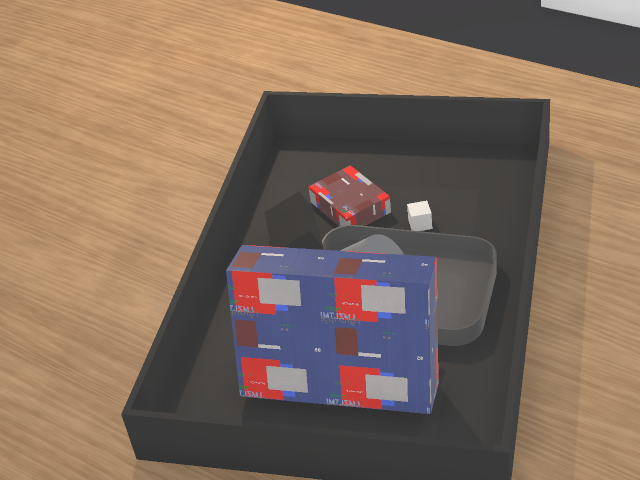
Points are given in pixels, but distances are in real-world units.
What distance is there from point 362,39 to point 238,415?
2.602ft

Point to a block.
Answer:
(293,224)

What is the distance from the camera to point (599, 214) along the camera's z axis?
1.461 meters

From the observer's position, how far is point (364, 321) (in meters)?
1.188

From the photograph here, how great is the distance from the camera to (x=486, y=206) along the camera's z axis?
149.4 cm

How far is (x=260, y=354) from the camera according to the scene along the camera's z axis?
1.239 metres

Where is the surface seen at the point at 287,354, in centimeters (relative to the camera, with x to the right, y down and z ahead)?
(-3.5, 12.3, 123.1)

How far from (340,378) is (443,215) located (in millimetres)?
346

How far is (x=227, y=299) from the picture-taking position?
141.4 cm

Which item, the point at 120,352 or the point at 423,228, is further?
the point at 423,228

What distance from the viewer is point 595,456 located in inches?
46.36

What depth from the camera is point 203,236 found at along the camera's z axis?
1.398 meters

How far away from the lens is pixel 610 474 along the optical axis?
1.159m

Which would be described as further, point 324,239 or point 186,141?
point 186,141

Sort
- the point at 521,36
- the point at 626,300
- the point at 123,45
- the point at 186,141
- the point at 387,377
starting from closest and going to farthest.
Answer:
the point at 387,377 → the point at 626,300 → the point at 186,141 → the point at 123,45 → the point at 521,36

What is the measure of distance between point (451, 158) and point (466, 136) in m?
0.042

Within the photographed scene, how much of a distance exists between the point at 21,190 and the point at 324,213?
45.2 cm

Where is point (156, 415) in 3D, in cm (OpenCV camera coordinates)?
(-16.9, 18.2, 118.7)

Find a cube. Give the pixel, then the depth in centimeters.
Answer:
(419, 216), 145.6 centimeters
